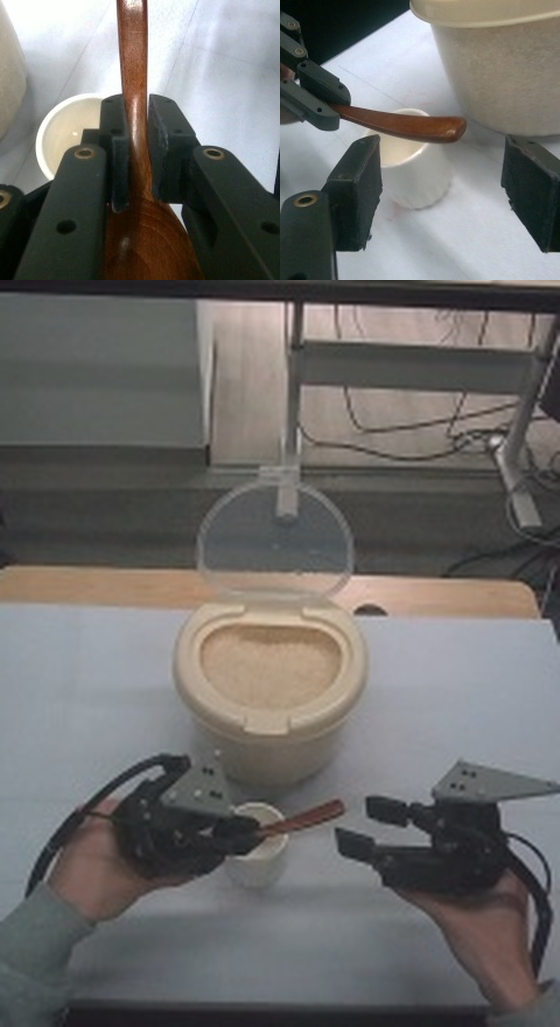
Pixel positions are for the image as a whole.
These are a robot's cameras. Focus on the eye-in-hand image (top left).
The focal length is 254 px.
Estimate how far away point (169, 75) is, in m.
0.25
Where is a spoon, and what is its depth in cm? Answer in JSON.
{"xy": [132, 75], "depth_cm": 10.6}
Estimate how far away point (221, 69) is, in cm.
24.9
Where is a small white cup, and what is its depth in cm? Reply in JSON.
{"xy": [65, 132], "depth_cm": 16.7}
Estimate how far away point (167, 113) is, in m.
0.10
